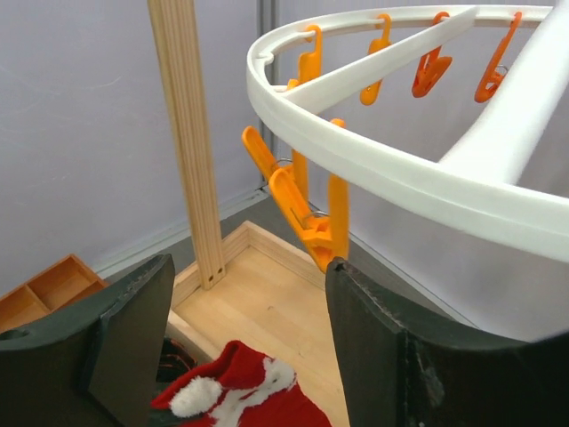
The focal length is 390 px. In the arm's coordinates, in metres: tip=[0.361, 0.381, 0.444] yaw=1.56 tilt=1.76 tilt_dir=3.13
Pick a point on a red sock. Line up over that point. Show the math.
Red sock: at (241, 389)
Spot straight below the gripper: (249, 371)
Error right in the picture ≈ -0.004 m
Error up in the picture ≈ -0.005 m
Picture right, in the arm's axes = (cos(yaw), sin(yaw)) = (cos(1.56), sin(1.56)) = (0.011, 1.000)
Picture up, in the arm's axes = (-sin(yaw), cos(yaw)) = (-1.000, 0.011)
Move = error right × picture right + error up × picture up = -0.004 × (0.011, 1.000) + (-0.005) × (-1.000, 0.011) = (0.005, -0.004) m
New position = tip + move = (0.361, 0.381) + (0.005, -0.004) = (0.366, 0.377) m
Length of the move = √(0.005² + (-0.004)²) = 0.006 m
Lined up before the move (within 0.02 m)? 0.006 < 0.02, so yes
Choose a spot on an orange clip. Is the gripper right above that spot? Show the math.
Orange clip: at (482, 89)
Spot straight below the gripper: (249, 371)
Error right in the picture ≈ 0.216 m
Error up in the picture ≈ 0.247 m
Picture right, in the arm's axes = (cos(yaw), sin(yaw)) = (cos(1.56), sin(1.56)) = (0.011, 1.000)
Picture up, in the arm's axes = (-sin(yaw), cos(yaw)) = (-1.000, 0.011)
Move = error right × picture right + error up × picture up = 0.216 × (0.011, 1.000) + 0.247 × (-1.000, 0.011) = (-0.245, 0.219) m
New position = tip + move = (0.361, 0.381) + (-0.245, 0.219) = (0.116, 0.600) m
Length of the move = √((-0.245)² + 0.219²) = 0.329 m
Lined up (within 0.02 m)? 0.329 ≥ 0.02, so no
